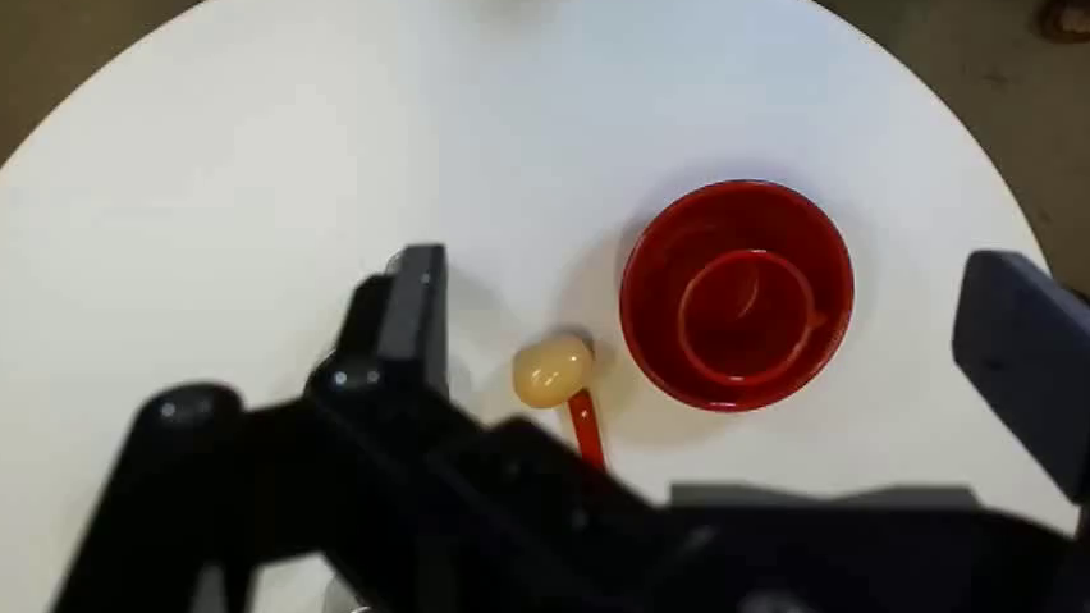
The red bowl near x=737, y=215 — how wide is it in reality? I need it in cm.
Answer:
Roughly 15.0 centimetres.
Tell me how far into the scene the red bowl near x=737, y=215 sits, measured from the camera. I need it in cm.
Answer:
Somewhere near 63.8 centimetres.
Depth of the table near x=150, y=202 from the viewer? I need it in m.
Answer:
The camera is 0.644 metres from the table near x=150, y=202.
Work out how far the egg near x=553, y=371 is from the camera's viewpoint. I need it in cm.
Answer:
About 64.7 centimetres.
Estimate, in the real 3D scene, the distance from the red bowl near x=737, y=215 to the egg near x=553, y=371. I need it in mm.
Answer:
approx 165 millimetres
